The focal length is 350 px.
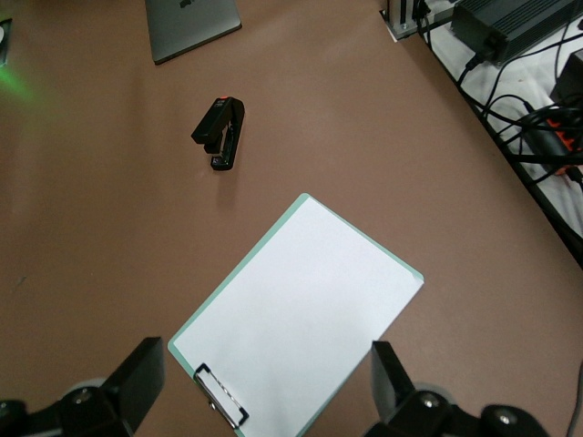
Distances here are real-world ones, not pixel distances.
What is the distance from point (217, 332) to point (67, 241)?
35.5 cm

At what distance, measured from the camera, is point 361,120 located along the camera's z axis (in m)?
0.588

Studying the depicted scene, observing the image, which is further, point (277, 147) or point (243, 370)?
point (277, 147)

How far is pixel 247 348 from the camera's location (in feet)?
1.574

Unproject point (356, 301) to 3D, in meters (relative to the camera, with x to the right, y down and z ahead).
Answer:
(0.084, 0.109, 0.471)

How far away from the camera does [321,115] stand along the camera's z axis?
0.613 meters

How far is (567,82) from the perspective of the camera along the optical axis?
47.7 centimetres

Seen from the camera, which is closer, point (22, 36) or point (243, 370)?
point (243, 370)

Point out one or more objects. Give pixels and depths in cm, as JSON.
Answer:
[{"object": "clipboard", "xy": [296, 319], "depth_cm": 48.0}]

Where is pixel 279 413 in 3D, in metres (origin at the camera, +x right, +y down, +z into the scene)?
(-0.018, 0.242, 0.437)

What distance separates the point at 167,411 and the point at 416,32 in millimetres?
740

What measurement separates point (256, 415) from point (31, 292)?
18.17 inches

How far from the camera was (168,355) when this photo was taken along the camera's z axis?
0.506 m

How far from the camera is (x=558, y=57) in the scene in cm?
54.7

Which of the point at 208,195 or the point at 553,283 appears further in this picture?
the point at 208,195

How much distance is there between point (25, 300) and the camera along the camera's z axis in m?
0.607

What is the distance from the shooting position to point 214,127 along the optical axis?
0.560 m

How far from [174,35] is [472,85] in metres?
0.634
